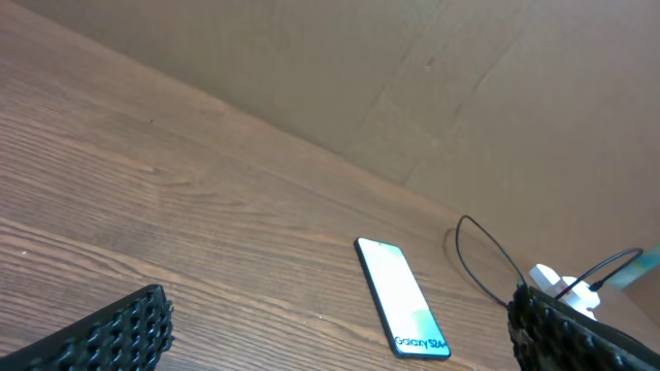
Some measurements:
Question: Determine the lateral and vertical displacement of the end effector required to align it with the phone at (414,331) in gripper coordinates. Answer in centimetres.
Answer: right: 8.8cm, down: 22.1cm

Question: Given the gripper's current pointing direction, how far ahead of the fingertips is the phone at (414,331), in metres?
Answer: 0.179m

